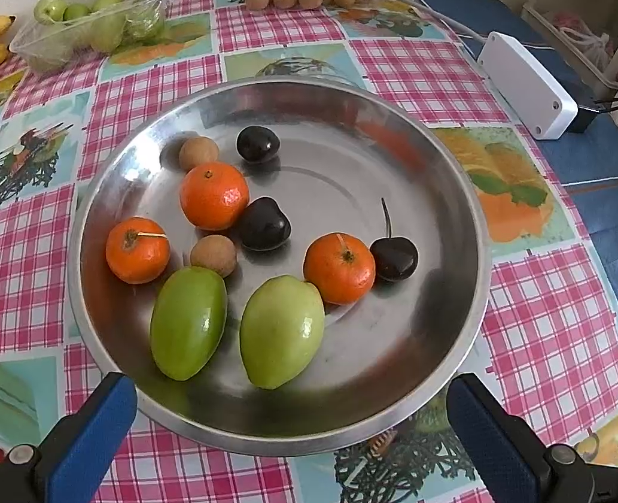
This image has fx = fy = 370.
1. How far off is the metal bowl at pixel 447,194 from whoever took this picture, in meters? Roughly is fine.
0.21 meters
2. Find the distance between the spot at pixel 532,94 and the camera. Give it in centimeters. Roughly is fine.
27 centimeters
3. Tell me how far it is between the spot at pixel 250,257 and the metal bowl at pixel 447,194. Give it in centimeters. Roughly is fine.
13 centimeters
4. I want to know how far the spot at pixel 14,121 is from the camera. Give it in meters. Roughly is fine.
0.27 meters
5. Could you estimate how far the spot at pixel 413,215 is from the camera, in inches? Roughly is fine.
9 inches
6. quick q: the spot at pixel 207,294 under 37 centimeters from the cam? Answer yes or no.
Yes
